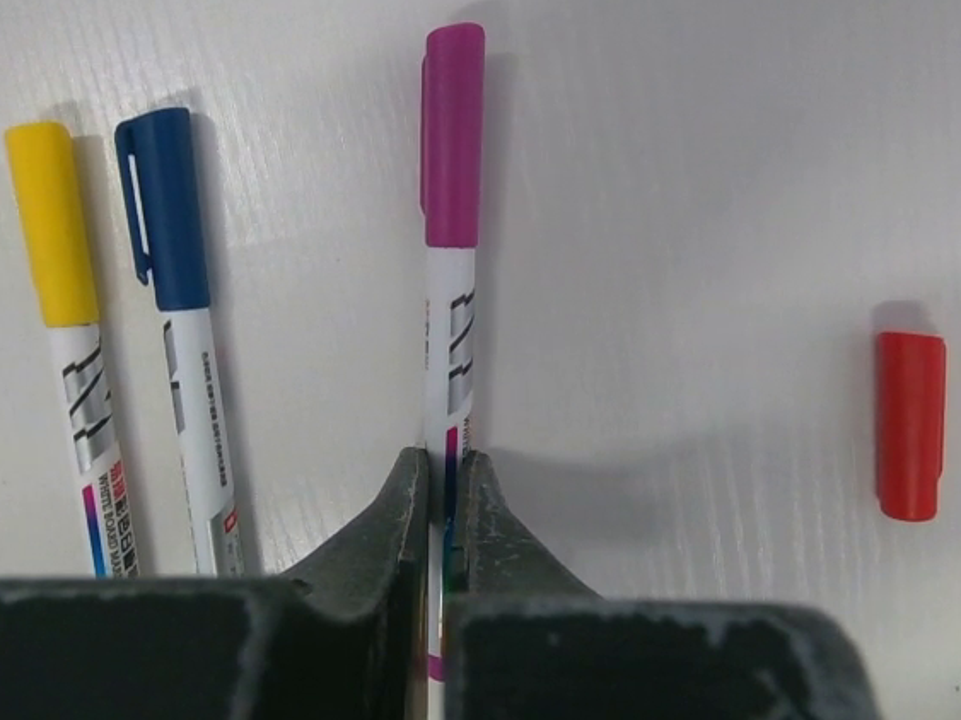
**Question:** Suppose the blue cap near (154,139) and the purple cap near (451,135) switched positions. On which side of the purple cap near (451,135) would the blue cap near (154,139) then be, left or right?
**Answer:** right

**Question:** Scanning sideways across the image, starting from which edge, right or left, would the blue cap near (154,139) turn up sooner?
**Answer:** left

